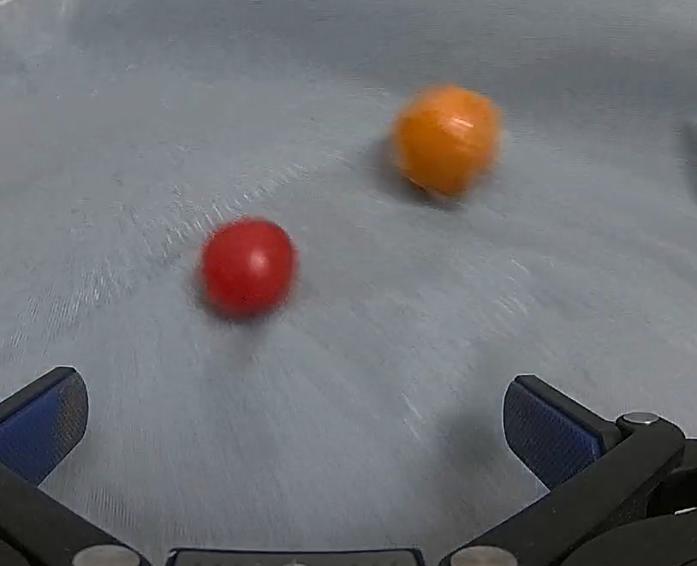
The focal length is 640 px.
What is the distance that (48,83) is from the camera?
9.33 inches

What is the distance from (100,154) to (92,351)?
0.081m

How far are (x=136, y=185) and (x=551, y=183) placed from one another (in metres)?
0.137

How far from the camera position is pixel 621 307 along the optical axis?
169mm

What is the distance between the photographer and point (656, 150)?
20.4 centimetres

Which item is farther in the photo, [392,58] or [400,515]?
[392,58]

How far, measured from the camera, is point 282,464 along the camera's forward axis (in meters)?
0.151

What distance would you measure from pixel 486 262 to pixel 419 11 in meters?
0.116

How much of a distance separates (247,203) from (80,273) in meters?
0.058

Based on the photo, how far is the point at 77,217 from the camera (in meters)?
0.199

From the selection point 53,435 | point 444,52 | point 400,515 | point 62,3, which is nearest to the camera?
point 53,435

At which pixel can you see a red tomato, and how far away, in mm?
(249, 266), 171 mm

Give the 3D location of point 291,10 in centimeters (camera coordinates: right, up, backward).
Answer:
(-2.3, 11.2, -24.8)

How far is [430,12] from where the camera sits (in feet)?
0.778

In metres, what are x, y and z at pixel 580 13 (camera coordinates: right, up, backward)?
(0.090, 0.100, -0.218)

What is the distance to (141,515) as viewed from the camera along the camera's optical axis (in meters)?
0.143

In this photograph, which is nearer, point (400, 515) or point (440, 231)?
point (400, 515)

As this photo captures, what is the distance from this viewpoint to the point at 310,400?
16.1cm
